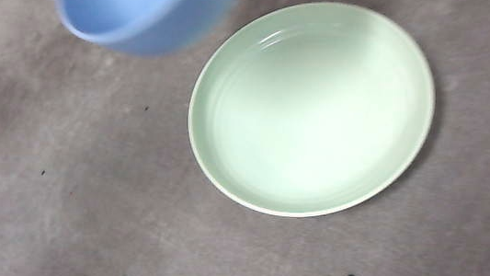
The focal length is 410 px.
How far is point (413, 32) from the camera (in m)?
0.371
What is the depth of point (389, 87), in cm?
35.1
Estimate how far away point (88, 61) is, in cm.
45.5
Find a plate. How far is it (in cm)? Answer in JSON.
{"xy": [313, 109], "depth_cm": 36.6}
